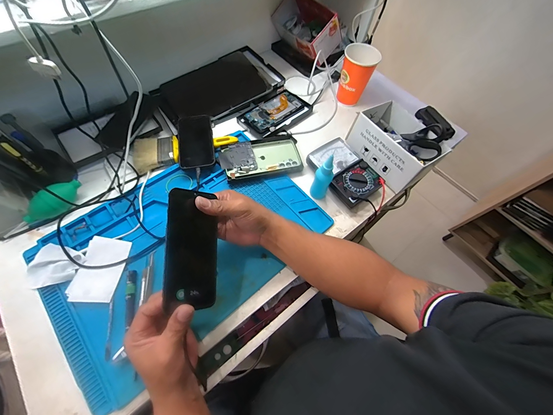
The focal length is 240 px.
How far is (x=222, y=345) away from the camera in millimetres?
441

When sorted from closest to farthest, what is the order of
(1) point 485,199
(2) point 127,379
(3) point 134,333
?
1. (3) point 134,333
2. (2) point 127,379
3. (1) point 485,199

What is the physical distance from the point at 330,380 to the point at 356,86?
0.63 meters

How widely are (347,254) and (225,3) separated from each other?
2.366 feet

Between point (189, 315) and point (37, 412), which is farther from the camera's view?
point (37, 412)

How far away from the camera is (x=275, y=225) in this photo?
15.61 inches

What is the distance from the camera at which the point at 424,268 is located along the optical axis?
1.26 metres

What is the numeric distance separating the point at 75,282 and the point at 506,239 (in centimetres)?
151.4

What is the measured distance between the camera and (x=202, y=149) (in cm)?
51.9

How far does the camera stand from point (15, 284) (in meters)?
0.41

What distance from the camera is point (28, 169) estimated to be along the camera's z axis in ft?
1.38

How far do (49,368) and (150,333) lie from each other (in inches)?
7.14

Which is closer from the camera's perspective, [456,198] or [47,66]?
[47,66]

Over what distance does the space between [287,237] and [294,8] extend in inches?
29.32

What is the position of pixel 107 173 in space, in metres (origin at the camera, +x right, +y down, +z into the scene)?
(-0.365, -0.073, 0.518)

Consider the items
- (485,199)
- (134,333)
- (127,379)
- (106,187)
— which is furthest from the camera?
(485,199)

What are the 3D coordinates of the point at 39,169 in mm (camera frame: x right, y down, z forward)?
(-424, -69, 431)

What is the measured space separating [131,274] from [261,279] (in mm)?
223

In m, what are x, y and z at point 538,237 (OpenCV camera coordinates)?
(1.006, 0.115, 0.925)

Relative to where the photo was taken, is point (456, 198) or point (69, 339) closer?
point (69, 339)

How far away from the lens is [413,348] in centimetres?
25.7

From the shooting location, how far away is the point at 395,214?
1.38 meters

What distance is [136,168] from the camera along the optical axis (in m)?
0.51
